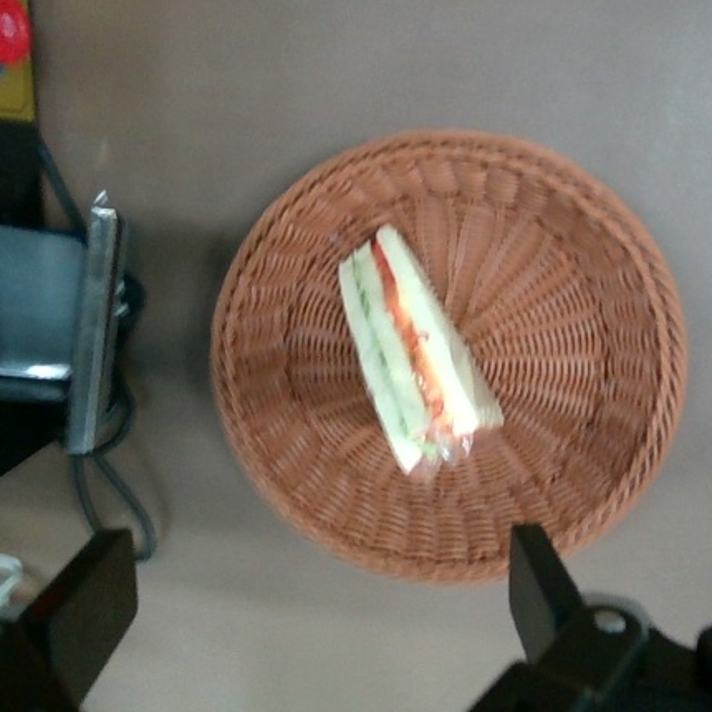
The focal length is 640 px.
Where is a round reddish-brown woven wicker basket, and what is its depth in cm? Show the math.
Pixel: (555, 285)
Opposite edges: (212, 356), (684, 356)
Apparent size = 684 - 212 = 472 px
Real size ≈ 28.9 cm
Depth = focal length × real size / apparent size = 640 × 28.9 / 472 = 39.2 cm
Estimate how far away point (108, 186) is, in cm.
44.2
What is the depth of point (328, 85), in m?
0.415
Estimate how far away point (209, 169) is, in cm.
43.4
